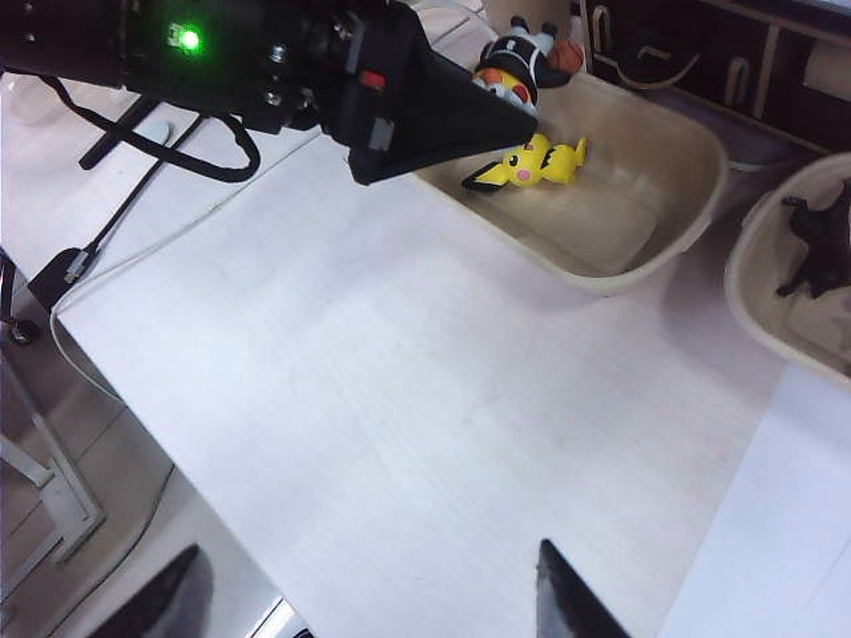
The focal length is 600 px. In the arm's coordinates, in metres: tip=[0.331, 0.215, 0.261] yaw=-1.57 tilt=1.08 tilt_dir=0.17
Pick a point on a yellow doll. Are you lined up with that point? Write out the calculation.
Yellow doll: at (533, 165)
Spot straight below the gripper: (560, 625)
Offset right in the picture ~ 0.008 m (measured in the arm's xy plane; from this camera angle, the point appears left of the landing spot)
Offset up in the picture ~ 0.250 m
Picture right, in the arm's axes = (cos(yaw), sin(yaw)) = (cos(-1.57), sin(-1.57)) = (0.001, -1.000)
Picture up, in the arm's axes = (-sin(yaw), cos(yaw)) = (1.000, 0.001)
Move = offset right * picture right + offset up * picture up = 0.008 * (0.001, -1.000) + 0.250 * (1.000, 0.001) = (0.250, -0.008) m
New position = tip + move = (0.331, 0.215) + (0.250, -0.008) = (0.581, 0.207) m
Length of the move = sqrt(0.250**2 + (-0.008)**2) = 0.250 m
Lined up (within 0.02 m)? 0.250 >= 0.02, so no
